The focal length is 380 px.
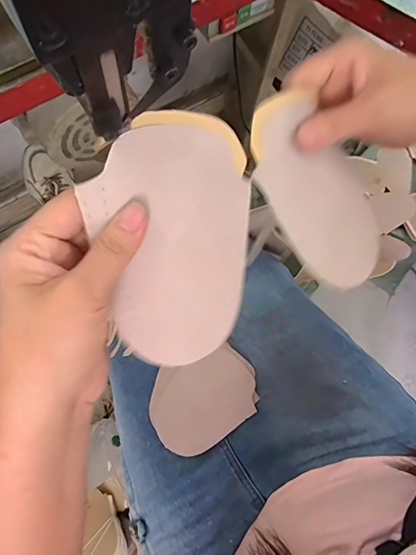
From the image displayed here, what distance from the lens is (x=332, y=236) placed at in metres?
0.245

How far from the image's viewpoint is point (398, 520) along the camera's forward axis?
314 mm

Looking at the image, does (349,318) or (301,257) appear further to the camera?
(349,318)

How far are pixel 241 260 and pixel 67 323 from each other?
0.108m

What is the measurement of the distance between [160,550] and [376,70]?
47.3cm

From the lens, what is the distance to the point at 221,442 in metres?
0.424

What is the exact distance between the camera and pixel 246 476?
1.346ft

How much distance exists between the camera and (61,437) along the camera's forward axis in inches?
6.84

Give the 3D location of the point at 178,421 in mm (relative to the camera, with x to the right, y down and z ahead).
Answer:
(-33, 157, 412)

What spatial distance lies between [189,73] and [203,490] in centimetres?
102.8

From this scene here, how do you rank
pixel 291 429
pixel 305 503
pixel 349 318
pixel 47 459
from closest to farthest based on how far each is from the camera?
pixel 47 459 → pixel 305 503 → pixel 291 429 → pixel 349 318

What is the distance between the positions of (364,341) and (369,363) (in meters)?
0.641

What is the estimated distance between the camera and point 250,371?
45.6cm

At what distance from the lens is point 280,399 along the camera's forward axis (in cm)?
44.5

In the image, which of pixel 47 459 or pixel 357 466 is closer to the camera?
pixel 47 459

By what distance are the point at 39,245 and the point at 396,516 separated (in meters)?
0.341

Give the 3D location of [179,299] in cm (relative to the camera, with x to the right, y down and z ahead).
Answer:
(-1.6, 1.2, 21.0)

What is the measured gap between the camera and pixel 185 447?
1.327 feet

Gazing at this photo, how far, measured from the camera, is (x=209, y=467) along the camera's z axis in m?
0.410

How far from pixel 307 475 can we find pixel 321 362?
0.410ft

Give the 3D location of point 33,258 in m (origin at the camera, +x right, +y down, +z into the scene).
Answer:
(-0.081, -0.009, 0.171)

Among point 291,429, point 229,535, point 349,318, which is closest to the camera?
point 229,535
